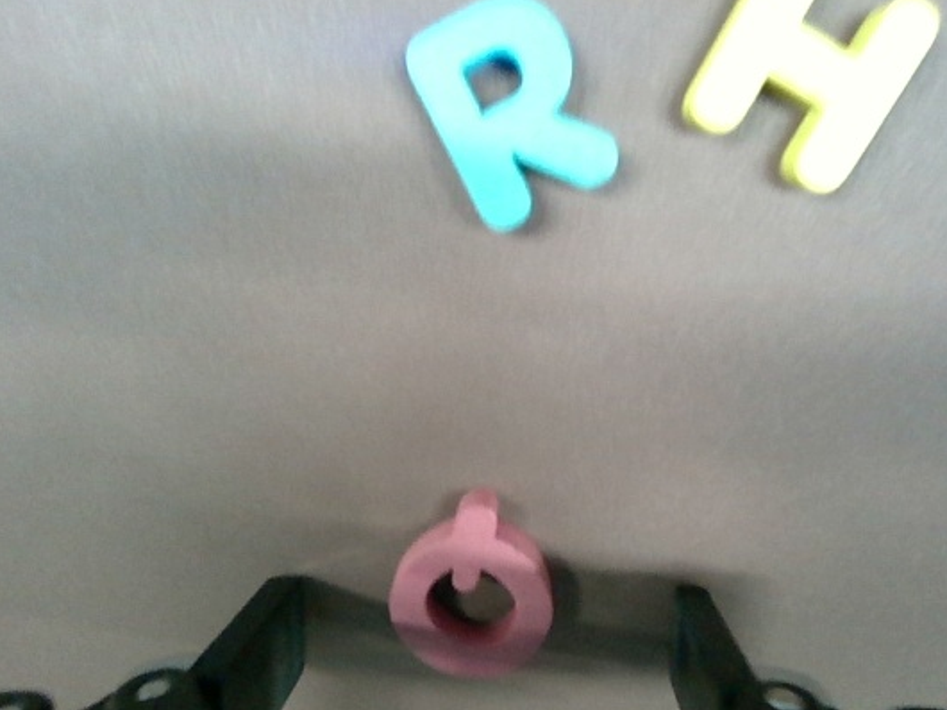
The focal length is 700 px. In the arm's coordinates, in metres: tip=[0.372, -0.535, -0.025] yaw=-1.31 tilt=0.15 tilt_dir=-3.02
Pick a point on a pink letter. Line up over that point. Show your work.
Pink letter: pixel (474, 600)
Going straight down, the gripper lands at: (487, 622)
Offset right in the image ≈ -0.001 m
Offset up in the image ≈ 0.017 m
Image right, in the arm's axes = (cos(yaw), sin(yaw)) = (cos(-1.31), sin(-1.31)) = (0.258, -0.966)
Image up, in the arm's axes = (-sin(yaw), cos(yaw)) = (0.966, 0.258)
Move = offset right · image right + offset up · image up = -0.001 · (0.258, -0.966) + 0.017 · (0.966, 0.258) = (0.016, 0.005) m
Target = tip + move = (0.372, -0.535) + (0.016, 0.005) = (0.388, -0.530) m
Distance to move = √(0.016² + 0.005²) = 0.017 m
Lined up to begin with (within 0.02 m)? 0.017 < 0.02, so yes
